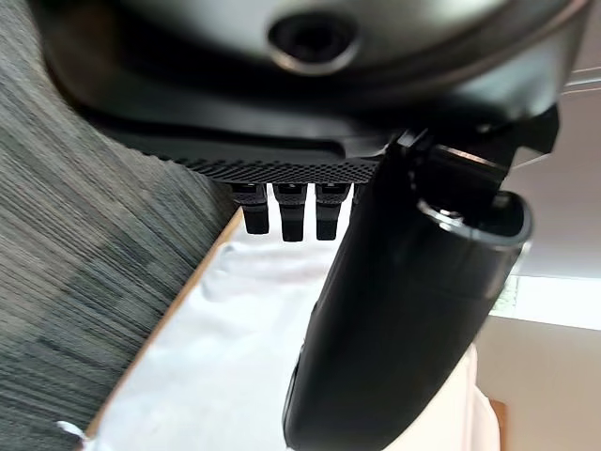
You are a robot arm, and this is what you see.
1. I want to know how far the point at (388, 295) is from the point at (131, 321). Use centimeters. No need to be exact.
Best guess: 86 cm.
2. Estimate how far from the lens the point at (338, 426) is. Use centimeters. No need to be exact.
The camera is 7 cm from the point at (338, 426).
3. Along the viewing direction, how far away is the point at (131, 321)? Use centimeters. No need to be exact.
Close to 74 cm.
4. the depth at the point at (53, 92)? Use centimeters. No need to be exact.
Looks like 57 cm.
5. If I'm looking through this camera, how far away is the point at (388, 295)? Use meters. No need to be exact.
The point at (388, 295) sits about 0.05 m away.
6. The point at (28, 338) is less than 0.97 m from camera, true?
yes
